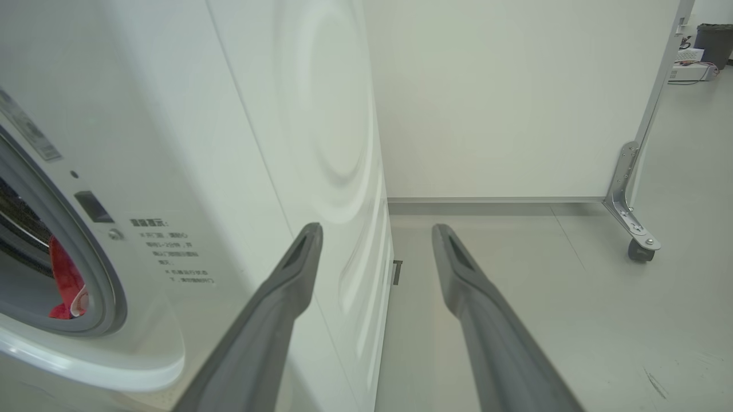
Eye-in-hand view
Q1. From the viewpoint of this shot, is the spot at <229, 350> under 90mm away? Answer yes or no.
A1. yes

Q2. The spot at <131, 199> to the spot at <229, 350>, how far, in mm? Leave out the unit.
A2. 118

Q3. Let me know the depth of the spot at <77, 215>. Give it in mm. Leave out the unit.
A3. 184

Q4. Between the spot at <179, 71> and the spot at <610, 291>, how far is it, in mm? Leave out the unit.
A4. 816

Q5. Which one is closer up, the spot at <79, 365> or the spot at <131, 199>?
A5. spot at <131, 199>

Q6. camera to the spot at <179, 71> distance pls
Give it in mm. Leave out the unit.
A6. 115

